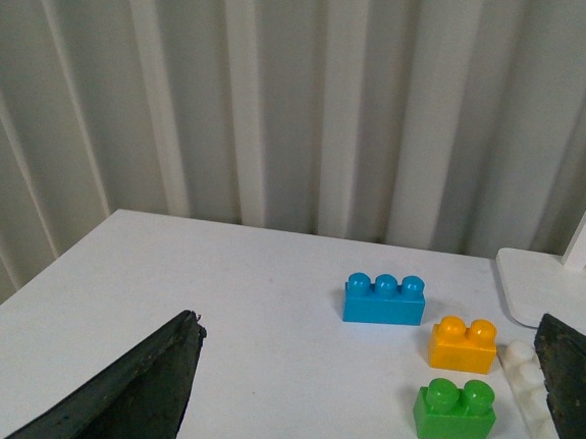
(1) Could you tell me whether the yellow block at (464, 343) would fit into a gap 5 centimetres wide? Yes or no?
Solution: No
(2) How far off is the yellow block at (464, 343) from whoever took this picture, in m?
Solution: Maybe 0.434 metres.
